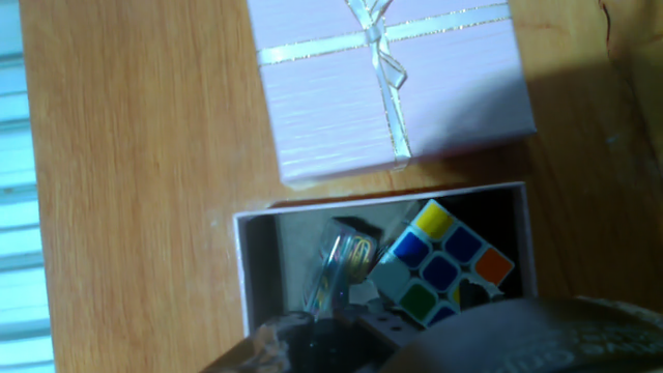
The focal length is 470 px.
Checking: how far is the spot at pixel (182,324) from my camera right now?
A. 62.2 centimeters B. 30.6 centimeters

B

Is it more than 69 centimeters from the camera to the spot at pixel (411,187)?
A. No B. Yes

A

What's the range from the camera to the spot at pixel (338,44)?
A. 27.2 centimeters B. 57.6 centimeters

A

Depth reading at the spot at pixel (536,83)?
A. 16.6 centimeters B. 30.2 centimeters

B

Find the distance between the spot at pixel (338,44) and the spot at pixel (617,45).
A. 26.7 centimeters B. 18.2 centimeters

B

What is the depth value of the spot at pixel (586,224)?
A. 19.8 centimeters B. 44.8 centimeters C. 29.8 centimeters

C

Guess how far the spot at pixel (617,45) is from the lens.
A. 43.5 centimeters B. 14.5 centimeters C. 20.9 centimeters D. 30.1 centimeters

D

